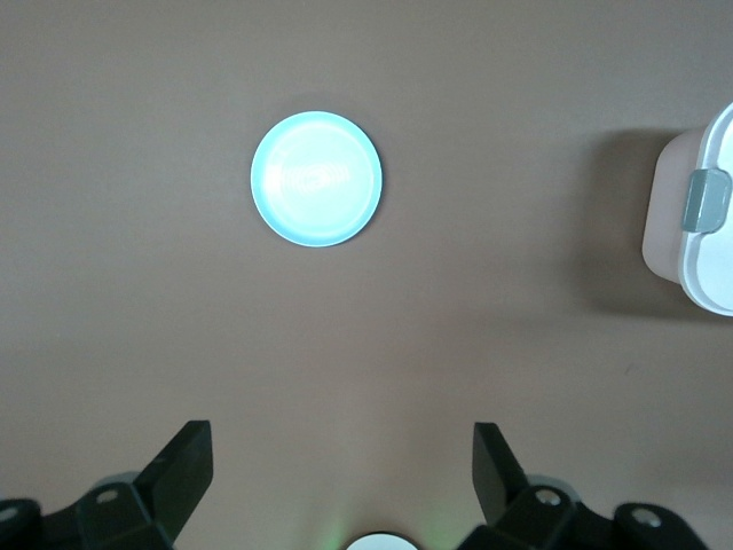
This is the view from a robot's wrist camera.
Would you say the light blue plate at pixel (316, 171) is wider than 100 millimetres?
Yep
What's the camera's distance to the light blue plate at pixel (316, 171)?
0.628 metres
